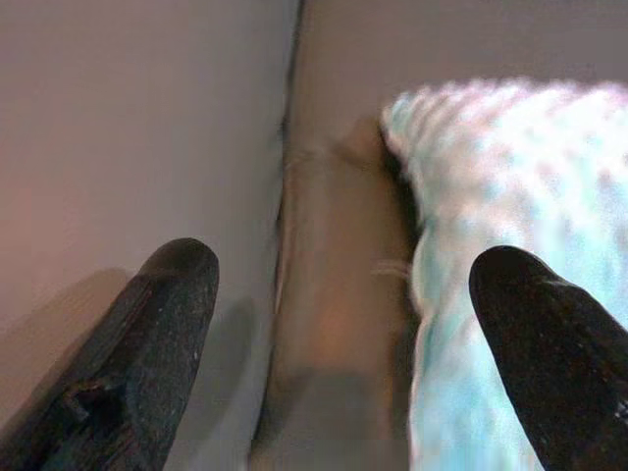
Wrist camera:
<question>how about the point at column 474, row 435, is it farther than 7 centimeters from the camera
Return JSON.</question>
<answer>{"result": true}</answer>
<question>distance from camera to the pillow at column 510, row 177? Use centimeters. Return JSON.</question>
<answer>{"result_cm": 19.6}</answer>
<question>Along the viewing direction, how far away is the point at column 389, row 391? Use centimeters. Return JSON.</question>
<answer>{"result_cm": 21.4}</answer>
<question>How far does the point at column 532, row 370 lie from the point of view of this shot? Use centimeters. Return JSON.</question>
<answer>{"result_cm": 7.9}</answer>
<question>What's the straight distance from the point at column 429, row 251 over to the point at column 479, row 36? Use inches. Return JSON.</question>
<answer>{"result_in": 10.7}</answer>
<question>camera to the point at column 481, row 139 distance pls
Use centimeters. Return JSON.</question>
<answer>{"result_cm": 21.5}</answer>
